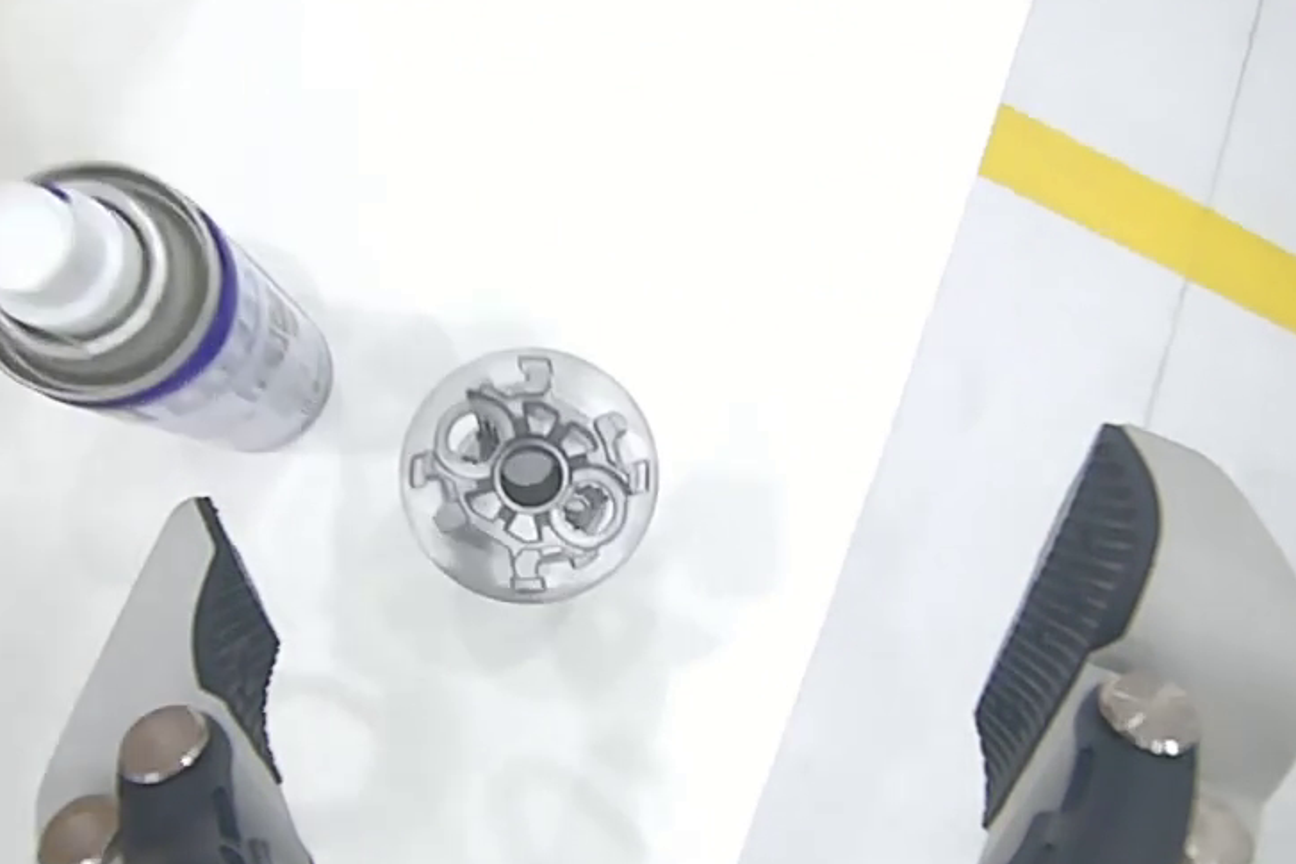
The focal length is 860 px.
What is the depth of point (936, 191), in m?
0.273
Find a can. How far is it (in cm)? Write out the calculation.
Pixel: (139, 317)
Endpoints: (118, 415), (178, 194)
Span in pixels = sqrt((178 - 118)**2 + (415 - 194)**2) = 229 px
Physical span ~ 4.1 cm
Distance from the camera = focal length * physical span / span in pixels = 860 * 4.1 / 229 = 15.4 cm
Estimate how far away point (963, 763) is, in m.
0.872
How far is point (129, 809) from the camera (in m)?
0.075
